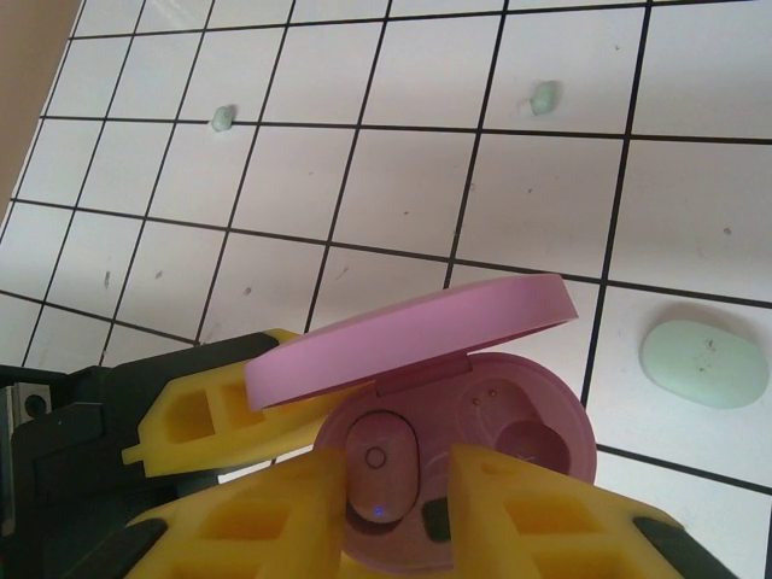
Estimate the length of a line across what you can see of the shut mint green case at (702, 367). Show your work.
Actual span ≈ 4.2 cm
Edges: (690, 401), (717, 327)
Span in the image = √((717 - 690)² + (401 - 327)²) = 79 px
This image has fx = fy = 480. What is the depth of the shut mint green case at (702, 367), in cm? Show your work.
Distance from the camera = focal length × actual span / span in the image = 480 × 4.2 / 79 = 25.5 cm
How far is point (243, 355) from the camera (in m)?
0.11
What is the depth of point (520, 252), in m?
0.32
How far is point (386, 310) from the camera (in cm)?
7.1
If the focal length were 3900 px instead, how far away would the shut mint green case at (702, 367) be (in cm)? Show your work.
Distance from the camera = focal length × actual span / span in the image = 3900 × 4.2 / 79 = 207.3 cm
